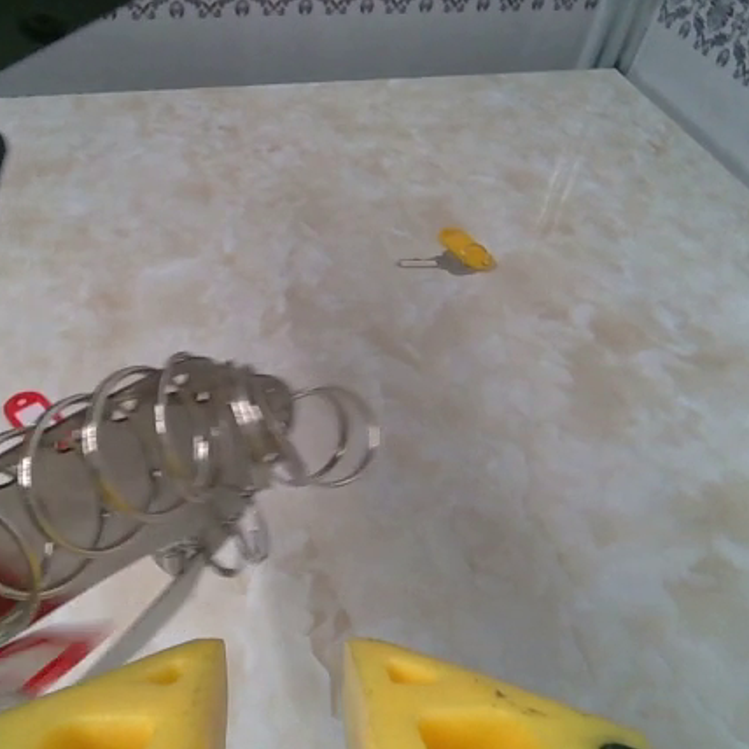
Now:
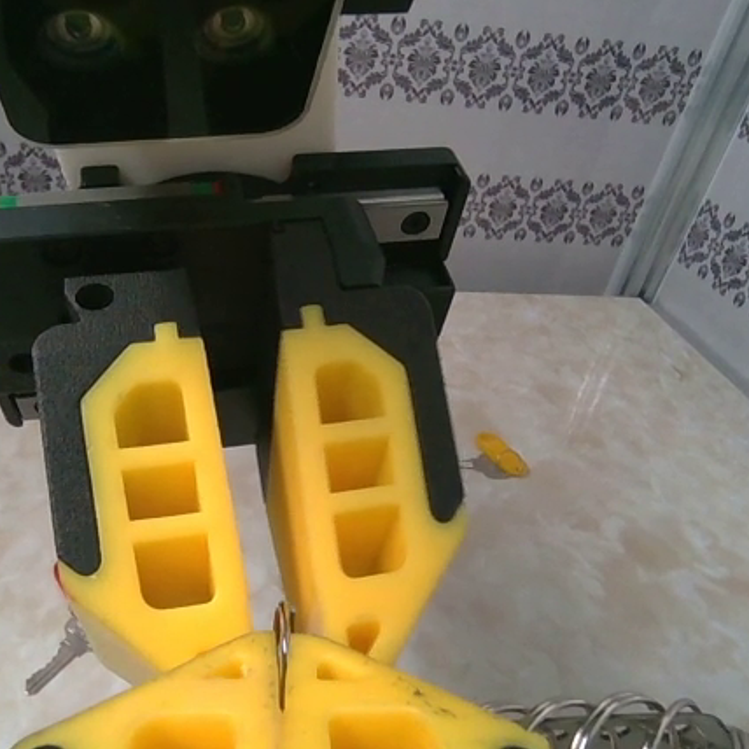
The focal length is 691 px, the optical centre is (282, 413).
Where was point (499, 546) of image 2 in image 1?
[465, 343]
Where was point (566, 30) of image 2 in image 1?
out of view
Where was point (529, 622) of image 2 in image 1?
[497, 414]
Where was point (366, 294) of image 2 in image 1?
moved
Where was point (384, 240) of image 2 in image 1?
moved
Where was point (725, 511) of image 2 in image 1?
[696, 289]
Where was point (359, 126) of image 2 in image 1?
out of view
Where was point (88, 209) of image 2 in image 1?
moved
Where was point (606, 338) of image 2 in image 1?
[577, 116]
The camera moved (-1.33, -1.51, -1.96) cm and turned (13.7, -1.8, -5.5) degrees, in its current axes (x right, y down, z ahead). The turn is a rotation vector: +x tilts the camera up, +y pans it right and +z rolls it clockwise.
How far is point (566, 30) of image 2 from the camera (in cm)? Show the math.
Same point in image 1: out of view, so can't triangulate
Estimated depth ≈ 63.3 cm
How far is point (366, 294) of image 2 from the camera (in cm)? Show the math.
Same point in image 1: it moved, so can't triangulate
Estimated depth ≈ 11.5 cm
